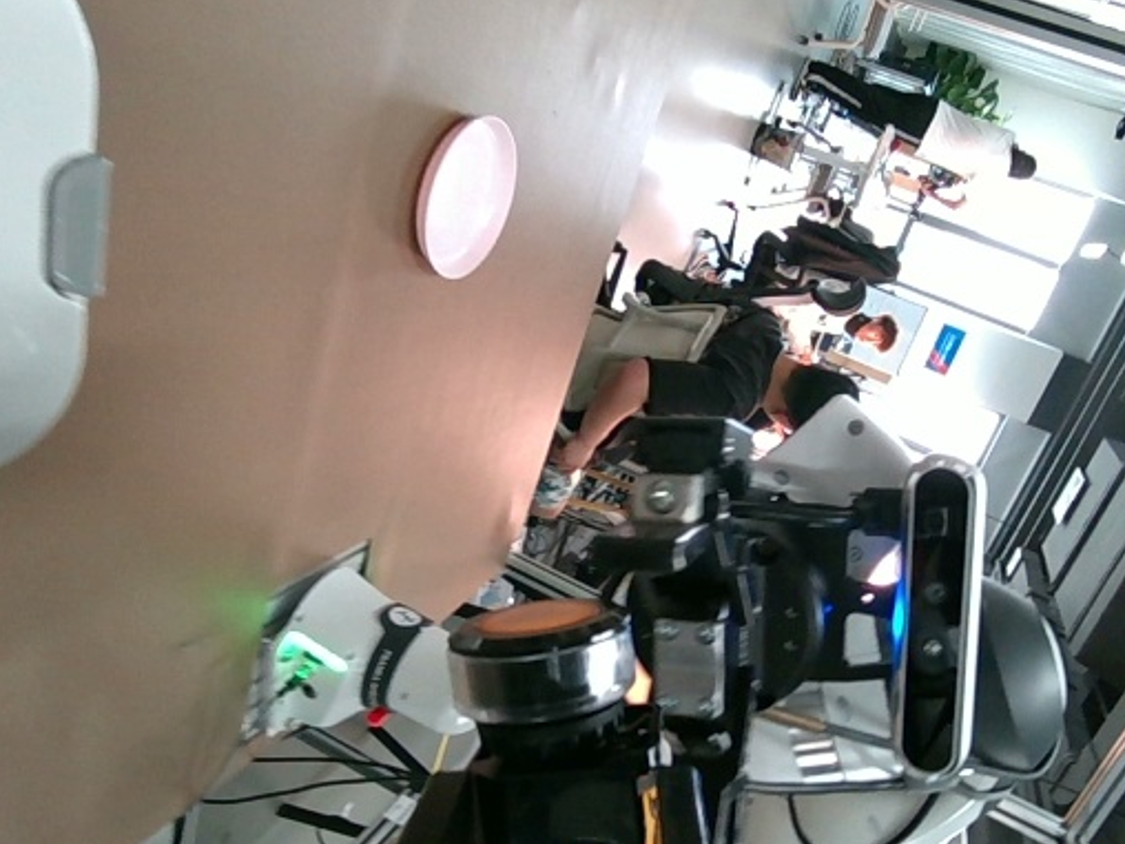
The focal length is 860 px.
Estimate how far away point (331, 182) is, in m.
0.764
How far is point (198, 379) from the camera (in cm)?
71.6
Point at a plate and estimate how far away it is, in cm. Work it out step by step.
Location: (470, 173)
Opposite edges: (445, 277), (485, 116)
Apparent span = √((485 − 445)² + (277 − 116)²) = 166 px
Real span ≈ 18.4 cm
Depth = focal length × real span / apparent span = 860 × 18.4 / 166 = 95.3 cm
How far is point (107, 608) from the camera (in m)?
0.729
